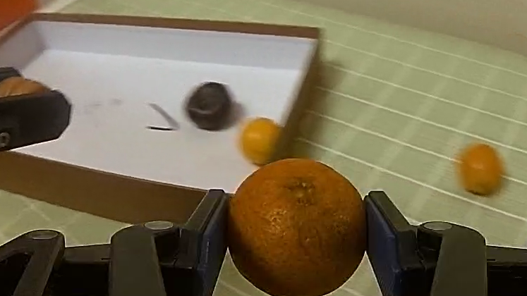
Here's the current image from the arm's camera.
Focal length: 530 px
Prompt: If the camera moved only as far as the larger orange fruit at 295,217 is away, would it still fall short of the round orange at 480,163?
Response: yes

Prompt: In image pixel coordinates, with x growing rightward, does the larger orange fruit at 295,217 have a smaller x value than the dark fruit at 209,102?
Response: no

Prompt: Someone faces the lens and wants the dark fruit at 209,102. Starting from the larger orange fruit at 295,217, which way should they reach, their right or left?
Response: right

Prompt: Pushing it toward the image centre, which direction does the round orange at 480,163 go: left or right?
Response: left

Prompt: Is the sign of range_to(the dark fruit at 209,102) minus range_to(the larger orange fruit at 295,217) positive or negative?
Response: positive

